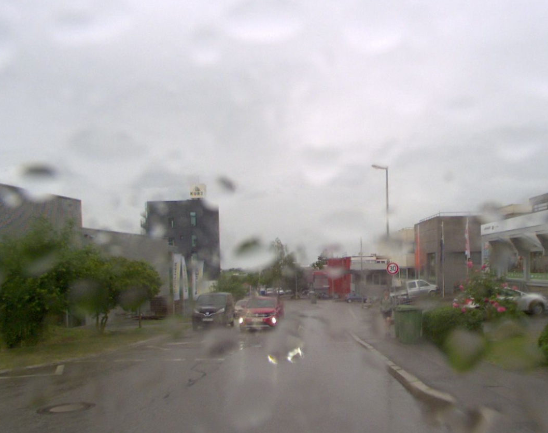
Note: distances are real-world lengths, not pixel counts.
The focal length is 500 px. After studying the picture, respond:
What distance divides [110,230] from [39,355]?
31463mm

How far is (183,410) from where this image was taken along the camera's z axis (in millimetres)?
6729

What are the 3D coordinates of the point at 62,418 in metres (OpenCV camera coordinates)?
(-2.71, 2.58, 6.34)

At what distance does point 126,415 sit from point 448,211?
4769 cm

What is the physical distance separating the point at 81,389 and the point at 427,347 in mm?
8233

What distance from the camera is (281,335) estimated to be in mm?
19171

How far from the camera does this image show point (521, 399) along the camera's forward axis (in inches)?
234

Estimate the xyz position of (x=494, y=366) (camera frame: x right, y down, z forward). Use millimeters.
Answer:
(4027, 2692, 8624)

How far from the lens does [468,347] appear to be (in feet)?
36.6

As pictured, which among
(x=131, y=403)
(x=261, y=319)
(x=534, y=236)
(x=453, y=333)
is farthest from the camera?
(x=534, y=236)

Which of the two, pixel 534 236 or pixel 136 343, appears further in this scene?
pixel 534 236

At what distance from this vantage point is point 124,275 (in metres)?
20.4

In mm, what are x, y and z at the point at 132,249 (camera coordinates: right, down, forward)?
(-12960, 3234, 47528)

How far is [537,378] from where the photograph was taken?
732 cm

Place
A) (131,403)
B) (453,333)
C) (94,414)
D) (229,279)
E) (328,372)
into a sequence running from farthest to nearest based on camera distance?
(229,279) → (453,333) → (328,372) → (131,403) → (94,414)

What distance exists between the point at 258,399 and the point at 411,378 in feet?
8.70

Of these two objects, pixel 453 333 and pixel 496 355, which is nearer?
pixel 496 355

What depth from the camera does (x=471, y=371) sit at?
8002mm

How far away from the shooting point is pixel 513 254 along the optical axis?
35.2m

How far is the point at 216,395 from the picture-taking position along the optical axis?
297 inches

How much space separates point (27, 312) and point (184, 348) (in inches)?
172

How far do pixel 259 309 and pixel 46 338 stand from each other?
10.1 m

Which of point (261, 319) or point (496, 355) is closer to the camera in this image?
point (496, 355)
